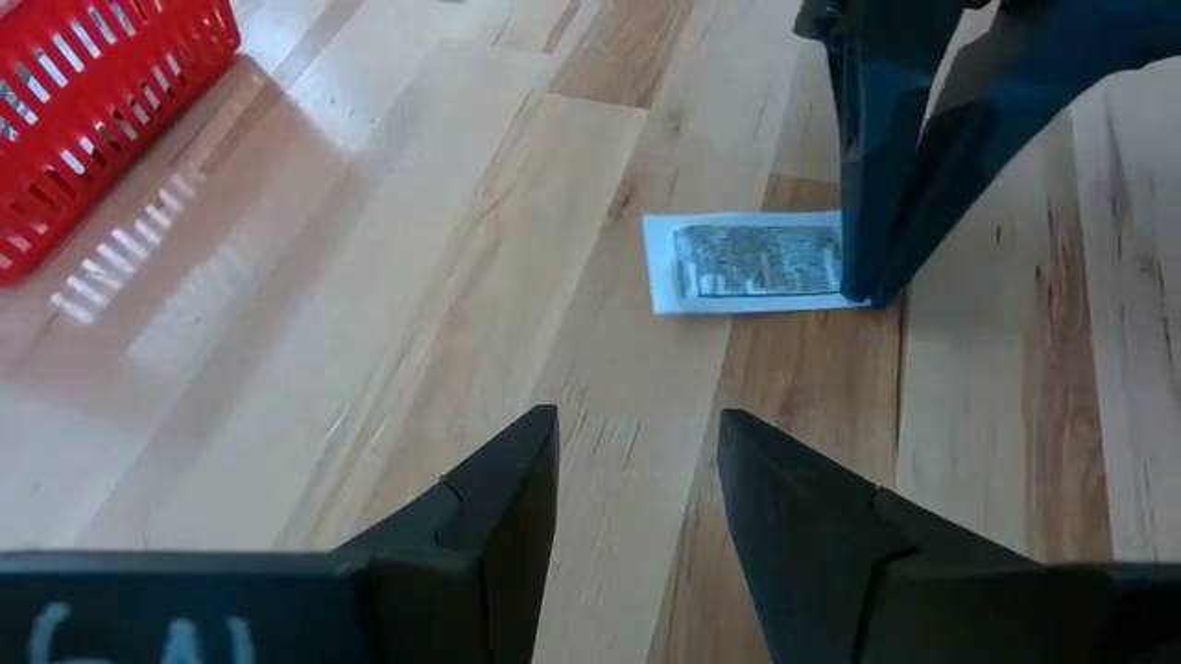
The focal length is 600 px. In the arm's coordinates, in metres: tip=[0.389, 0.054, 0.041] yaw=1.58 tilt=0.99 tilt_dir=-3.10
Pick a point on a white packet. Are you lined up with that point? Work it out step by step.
White packet: pixel (735, 260)
Where the gripper would land if it went straight down: (645, 506)
Offset right in the picture ≈ 0.028 m
Offset up in the picture ≈ 0.068 m
Picture right, in the arm's axes = (cos(yaw), sin(yaw)) = (cos(1.58), sin(1.58)) = (-0.009, 1.000)
Picture up, in the arm's axes = (-sin(yaw), cos(yaw)) = (-1.000, -0.009)
Move = offset right × picture right + offset up × picture up = 0.028 × (-0.009, 1.000) + 0.068 × (-1.000, -0.009) = (-0.068, 0.027) m
Target = tip + move = (0.389, 0.054) + (-0.068, 0.027) = (0.321, 0.081) m
Distance to move = √((-0.068)² + 0.027²) = 0.073 m
Lined up (within 0.02 m)? 0.073 ≥ 0.02, so no
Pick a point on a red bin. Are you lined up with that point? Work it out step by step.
Red bin: pixel (107, 61)
Where the gripper would land if it went straight down: (645, 506)
Offset right in the picture ≈ -0.163 m
Offset up in the picture ≈ 0.131 m
Picture right, in the arm's axes = (cos(yaw), sin(yaw)) = (cos(1.58), sin(1.58)) = (-0.009, 1.000)
Picture up, in the arm's axes = (-sin(yaw), cos(yaw)) = (-1.000, -0.009)
Move = offset right × picture right + offset up × picture up = -0.163 × (-0.009, 1.000) + 0.131 × (-1.000, -0.009) = (-0.130, -0.164) m
Target = tip + move = (0.389, 0.054) + (-0.130, -0.164) = (0.259, -0.110) m
Distance to move = √((-0.130)² + (-0.164)²) = 0.209 m
Lined up (within 0.02 m)? 0.209 ≥ 0.02, so no
